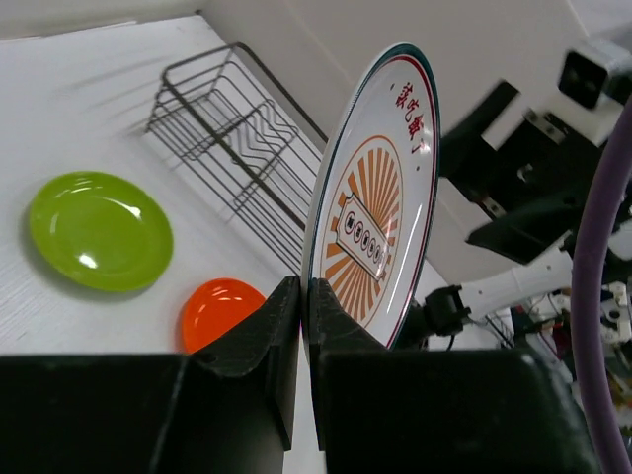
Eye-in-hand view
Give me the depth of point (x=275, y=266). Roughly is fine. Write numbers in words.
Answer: Sixty-two centimetres.
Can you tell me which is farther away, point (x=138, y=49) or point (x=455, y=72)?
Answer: Point (x=455, y=72).
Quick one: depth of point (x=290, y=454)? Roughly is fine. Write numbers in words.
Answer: Forty-eight centimetres.
